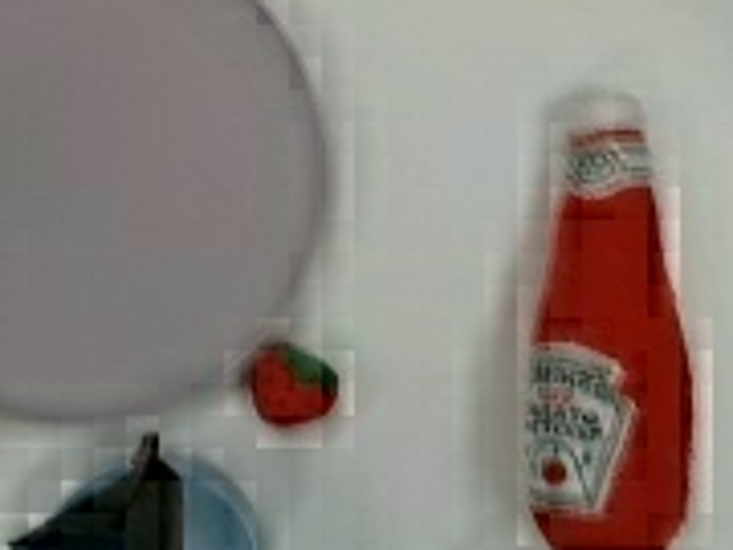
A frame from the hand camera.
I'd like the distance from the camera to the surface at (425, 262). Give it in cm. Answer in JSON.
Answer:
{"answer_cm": 61.3}
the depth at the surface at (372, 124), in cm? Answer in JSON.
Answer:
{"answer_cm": 60.9}
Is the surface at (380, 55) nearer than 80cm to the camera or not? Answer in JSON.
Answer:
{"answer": true}
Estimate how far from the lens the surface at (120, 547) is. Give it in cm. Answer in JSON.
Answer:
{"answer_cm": 12.6}
